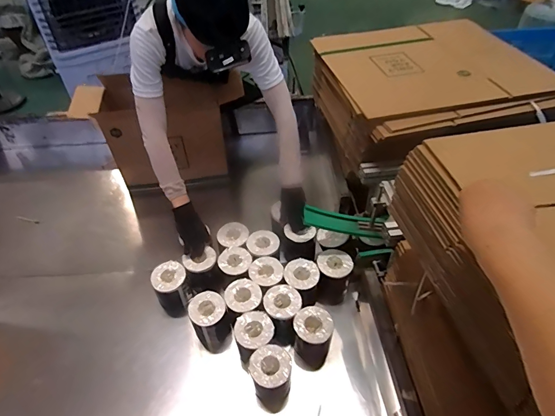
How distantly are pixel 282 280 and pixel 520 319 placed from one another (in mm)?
673

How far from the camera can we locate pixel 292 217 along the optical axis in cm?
112.4

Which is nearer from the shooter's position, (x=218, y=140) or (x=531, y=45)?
(x=218, y=140)

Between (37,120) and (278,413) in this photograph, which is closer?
(278,413)

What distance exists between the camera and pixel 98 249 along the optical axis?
1.282 meters

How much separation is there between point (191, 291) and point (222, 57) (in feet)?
2.033

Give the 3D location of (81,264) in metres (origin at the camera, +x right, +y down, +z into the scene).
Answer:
(-0.682, 0.198, 1.256)

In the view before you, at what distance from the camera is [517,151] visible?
60.4 centimetres

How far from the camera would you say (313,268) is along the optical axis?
100.9 centimetres

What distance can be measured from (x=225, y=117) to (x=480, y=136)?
1.071m

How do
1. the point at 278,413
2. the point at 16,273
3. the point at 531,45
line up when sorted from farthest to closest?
the point at 531,45, the point at 16,273, the point at 278,413

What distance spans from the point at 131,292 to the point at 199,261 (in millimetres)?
273

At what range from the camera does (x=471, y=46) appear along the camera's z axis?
1.182m

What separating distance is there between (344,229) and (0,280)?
1.150 metres

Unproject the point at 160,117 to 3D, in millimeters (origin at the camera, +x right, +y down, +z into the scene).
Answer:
(-331, -256, 1043)

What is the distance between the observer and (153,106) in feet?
3.389

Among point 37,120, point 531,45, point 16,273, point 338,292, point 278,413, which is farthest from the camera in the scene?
point 531,45

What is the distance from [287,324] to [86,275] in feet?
2.331

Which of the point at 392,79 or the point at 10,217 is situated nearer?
the point at 392,79

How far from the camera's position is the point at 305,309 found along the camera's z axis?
36.48 inches

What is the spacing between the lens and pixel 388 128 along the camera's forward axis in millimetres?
945

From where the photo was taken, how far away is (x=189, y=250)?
104.1cm

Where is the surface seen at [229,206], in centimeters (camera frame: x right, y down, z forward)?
(-18.1, -0.5, 139.6)
